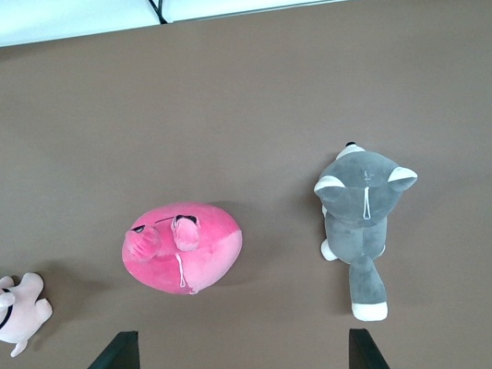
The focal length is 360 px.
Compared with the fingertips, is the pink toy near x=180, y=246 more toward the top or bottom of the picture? top
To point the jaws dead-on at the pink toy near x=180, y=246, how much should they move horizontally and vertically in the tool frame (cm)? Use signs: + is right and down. -10, 3
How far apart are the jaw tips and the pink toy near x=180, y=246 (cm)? 33
